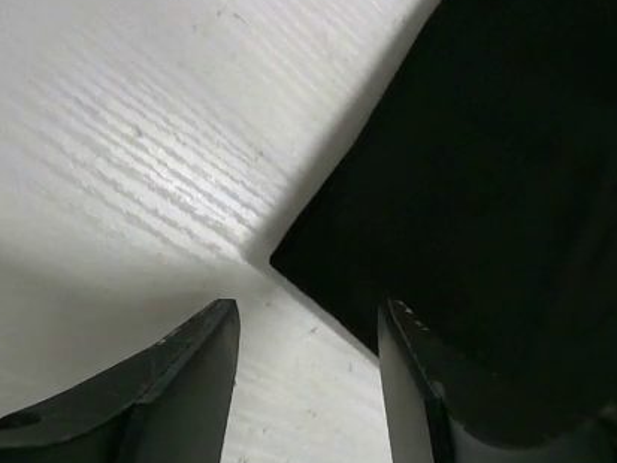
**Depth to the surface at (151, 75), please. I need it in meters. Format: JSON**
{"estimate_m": 0.140}

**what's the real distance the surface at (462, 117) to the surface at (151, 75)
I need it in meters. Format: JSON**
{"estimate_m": 0.107}

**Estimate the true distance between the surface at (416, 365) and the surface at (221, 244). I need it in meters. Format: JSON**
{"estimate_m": 0.075}

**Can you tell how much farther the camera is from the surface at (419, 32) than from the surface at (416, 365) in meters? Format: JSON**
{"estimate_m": 0.089}

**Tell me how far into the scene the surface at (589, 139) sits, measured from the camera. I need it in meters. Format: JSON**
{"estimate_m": 0.238}

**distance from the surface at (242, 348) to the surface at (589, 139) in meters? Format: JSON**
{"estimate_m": 0.170}

